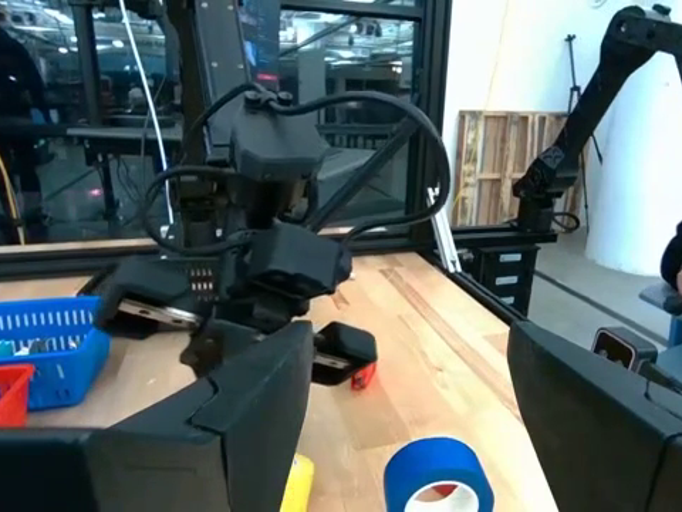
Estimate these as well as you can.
farther-by point (556, 73) vs point (644, 120) (meters) = 0.55
closer: point (347, 288) or point (489, 160) = point (347, 288)
line length point (41, 61) to point (77, 179) (meters) = 0.68
depth at point (41, 61) (meters) = 2.74
distance camera to point (77, 179) (meters) = 2.90
distance from camera to point (544, 44) (meters) = 3.38
estimated 3D distance, point (489, 160) to point (544, 44) (meters) = 0.94
